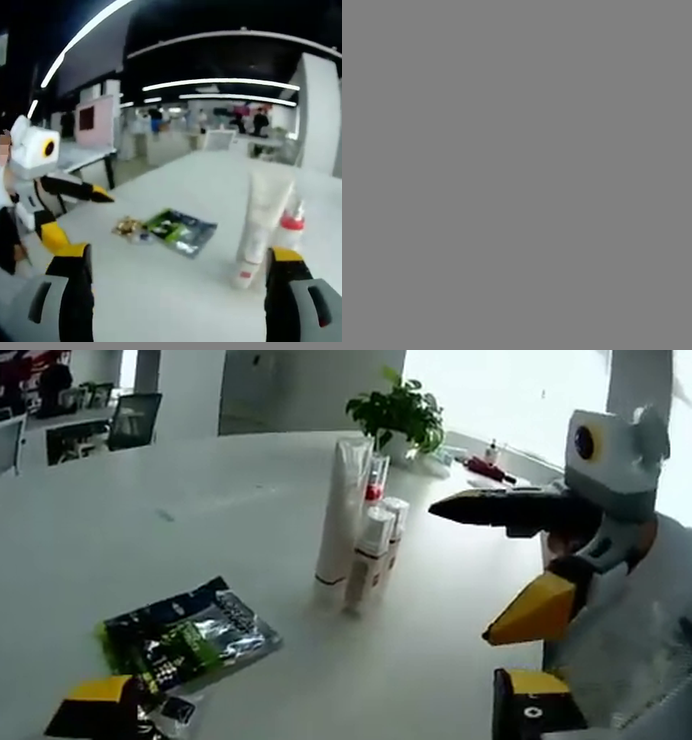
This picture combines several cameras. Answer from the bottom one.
The tall white tube at column 343, row 510 lies at roughly 11 in from the camera.
From the lens, the potted plant at column 399, row 413 is about 40 in away.
The depth at the small shiny packet at column 174, row 717 is 7 in.
Looking through the camera, the white round table at column 109, row 520 is about 17 in away.
